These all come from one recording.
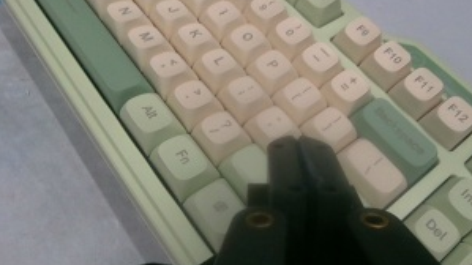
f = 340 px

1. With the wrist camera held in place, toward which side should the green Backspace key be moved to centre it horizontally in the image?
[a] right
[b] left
b
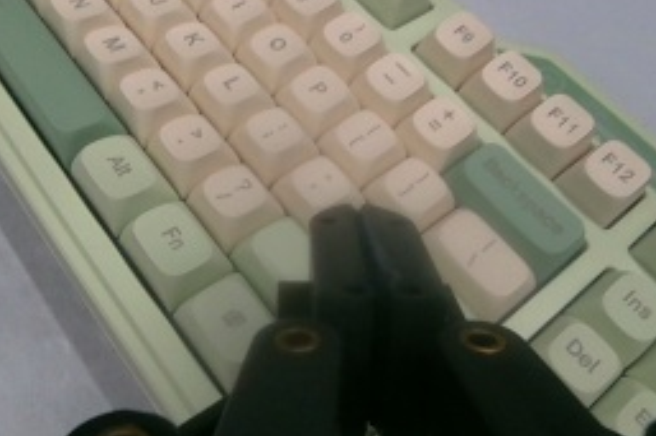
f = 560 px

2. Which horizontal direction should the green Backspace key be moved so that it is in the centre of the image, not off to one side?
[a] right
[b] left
b
